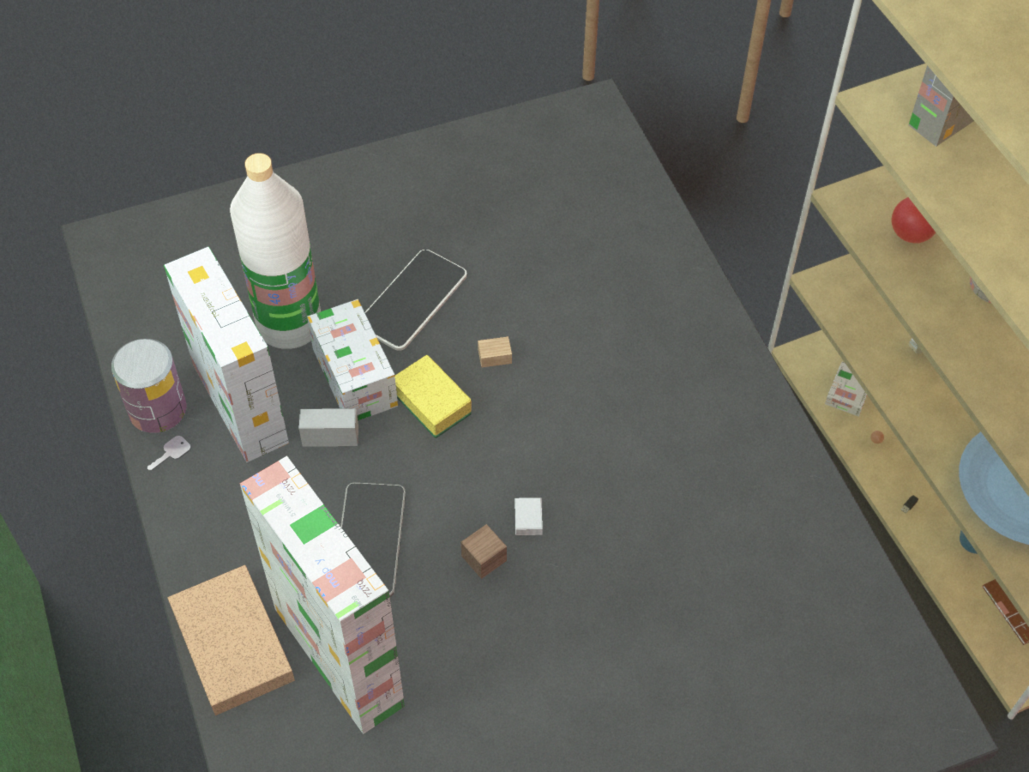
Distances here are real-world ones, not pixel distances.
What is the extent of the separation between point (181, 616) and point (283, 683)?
143 millimetres

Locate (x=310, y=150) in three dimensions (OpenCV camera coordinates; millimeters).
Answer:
(-465, -538, 3466)

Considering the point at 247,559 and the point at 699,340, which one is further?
the point at 699,340

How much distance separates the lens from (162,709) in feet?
8.88

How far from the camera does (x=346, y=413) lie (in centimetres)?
189.3

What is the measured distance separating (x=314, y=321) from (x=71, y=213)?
1621 mm

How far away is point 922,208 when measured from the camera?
2.40 metres

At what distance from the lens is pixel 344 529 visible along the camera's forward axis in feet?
6.04

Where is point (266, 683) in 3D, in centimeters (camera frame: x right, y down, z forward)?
(-28.0, 33.5, 171.1)

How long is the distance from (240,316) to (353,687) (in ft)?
1.51

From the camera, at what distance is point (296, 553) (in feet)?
4.93

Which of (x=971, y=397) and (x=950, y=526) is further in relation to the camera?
(x=950, y=526)

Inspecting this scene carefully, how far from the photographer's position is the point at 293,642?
69.60 inches

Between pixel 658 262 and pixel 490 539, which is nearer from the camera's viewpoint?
pixel 490 539

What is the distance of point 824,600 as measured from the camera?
180.2cm

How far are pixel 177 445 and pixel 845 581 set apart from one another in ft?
2.76

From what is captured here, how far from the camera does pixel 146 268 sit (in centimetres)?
207.8
